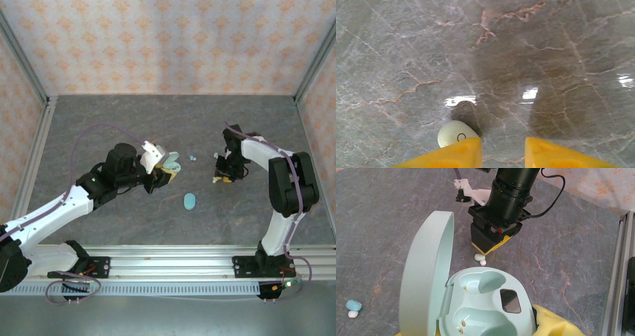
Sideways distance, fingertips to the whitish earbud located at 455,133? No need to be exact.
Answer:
Left 22 mm
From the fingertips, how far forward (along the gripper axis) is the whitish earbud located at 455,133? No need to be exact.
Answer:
Around 6 mm
